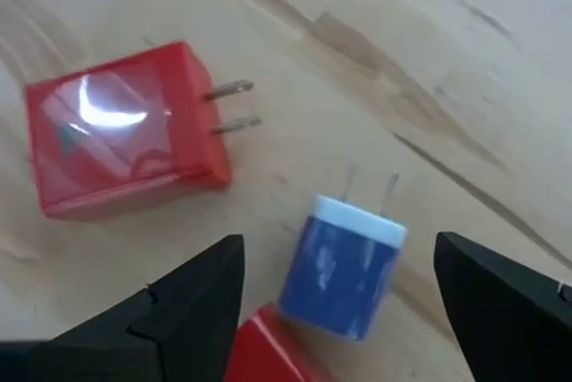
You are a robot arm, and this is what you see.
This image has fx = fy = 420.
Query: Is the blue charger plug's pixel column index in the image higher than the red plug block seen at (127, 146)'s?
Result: Yes
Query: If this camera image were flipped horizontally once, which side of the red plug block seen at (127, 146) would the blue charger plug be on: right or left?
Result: Left
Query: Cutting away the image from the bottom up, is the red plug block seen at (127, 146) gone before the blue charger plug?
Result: No
